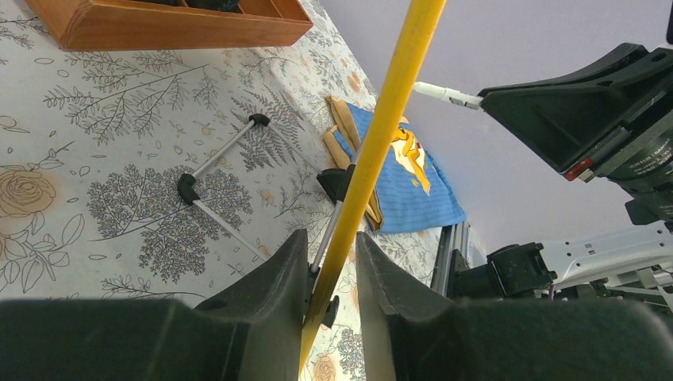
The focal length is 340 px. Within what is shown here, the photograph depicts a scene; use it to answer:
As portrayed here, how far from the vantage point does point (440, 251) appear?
2.105 ft

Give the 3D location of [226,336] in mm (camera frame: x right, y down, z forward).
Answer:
(-15, 19, 46)

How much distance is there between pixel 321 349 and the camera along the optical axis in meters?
0.300

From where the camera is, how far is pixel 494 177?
834 mm

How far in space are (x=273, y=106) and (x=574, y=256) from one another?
0.485 meters

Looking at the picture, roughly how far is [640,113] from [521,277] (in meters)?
0.350

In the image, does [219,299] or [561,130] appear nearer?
[219,299]

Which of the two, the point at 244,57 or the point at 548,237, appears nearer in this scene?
the point at 244,57

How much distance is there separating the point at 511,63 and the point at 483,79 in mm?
62

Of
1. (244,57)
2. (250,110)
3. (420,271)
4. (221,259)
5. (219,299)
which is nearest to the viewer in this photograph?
(219,299)

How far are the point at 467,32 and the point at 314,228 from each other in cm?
60.7

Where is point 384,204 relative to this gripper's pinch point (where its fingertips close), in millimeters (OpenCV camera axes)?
(69, -5, 342)

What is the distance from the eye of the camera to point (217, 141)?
12.37 inches

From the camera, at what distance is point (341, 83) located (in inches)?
24.58

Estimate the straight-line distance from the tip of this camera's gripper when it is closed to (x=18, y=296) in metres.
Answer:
0.157

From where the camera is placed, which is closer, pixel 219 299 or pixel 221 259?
pixel 219 299

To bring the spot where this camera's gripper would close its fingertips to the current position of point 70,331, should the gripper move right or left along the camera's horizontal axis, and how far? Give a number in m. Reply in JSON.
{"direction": "left", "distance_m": 0.023}

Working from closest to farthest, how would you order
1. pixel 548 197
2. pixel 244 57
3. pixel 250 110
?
pixel 250 110, pixel 244 57, pixel 548 197

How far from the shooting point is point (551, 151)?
0.259 meters

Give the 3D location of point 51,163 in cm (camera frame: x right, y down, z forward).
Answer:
(-17.0, -1.9, 20.0)

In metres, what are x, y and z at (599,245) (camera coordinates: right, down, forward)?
(0.387, 0.076, 0.500)

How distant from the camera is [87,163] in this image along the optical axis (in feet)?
0.710

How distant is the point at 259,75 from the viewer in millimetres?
421

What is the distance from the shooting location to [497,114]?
25.7cm

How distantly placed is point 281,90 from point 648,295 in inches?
47.81

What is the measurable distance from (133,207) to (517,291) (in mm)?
527

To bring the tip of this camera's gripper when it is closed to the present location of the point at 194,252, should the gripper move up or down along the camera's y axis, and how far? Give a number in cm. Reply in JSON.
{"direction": "down", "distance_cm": 2.3}
